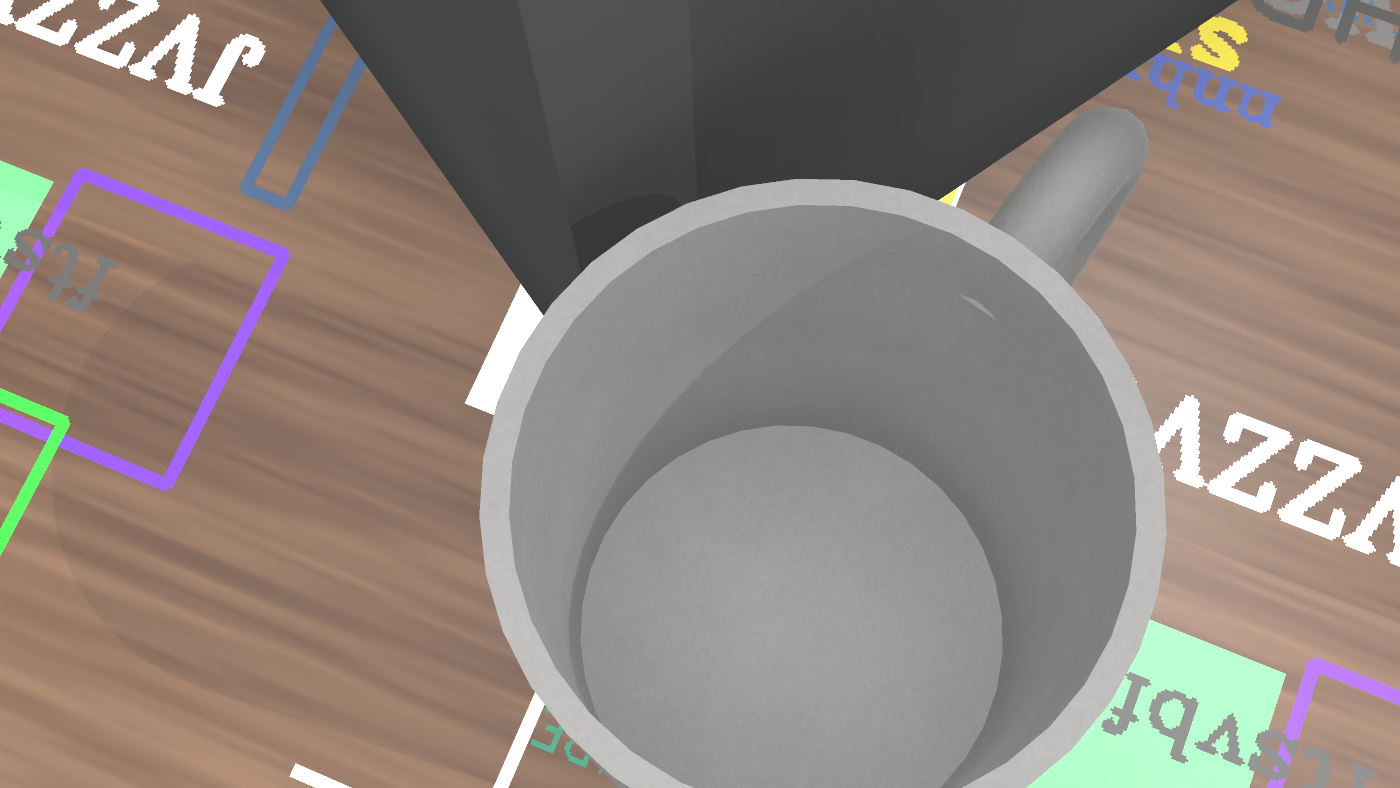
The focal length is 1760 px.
Prompt: Identify the one closer to the camera: the mug at pixel (833, 486) or the spot at (535, 646).
(1) the mug at pixel (833, 486)
(2) the spot at (535, 646)
Response: (2)

Prompt: Does the spot at (740, 647) lie beyond 40 cm of the camera?
(1) Yes
(2) No
Response: (2)

Prompt: Is it the spot at (620, 371) or the spot at (184, 699) that's closer to the camera?
(1) the spot at (620, 371)
(2) the spot at (184, 699)
Response: (1)

Prompt: The spot at (885, 544) is how far from the camera?
(1) 41.3 cm
(2) 26.9 cm
Response: (2)

Prompt: how far apart the spot at (741, 592) and the mug at pixel (833, 486)
(1) 4.6 cm
(2) 2.2 cm
Response: (2)

Prompt: How much distance separates the camera from the spot at (741, 592)?
(1) 15.8 cm
(2) 26.7 cm
Response: (2)

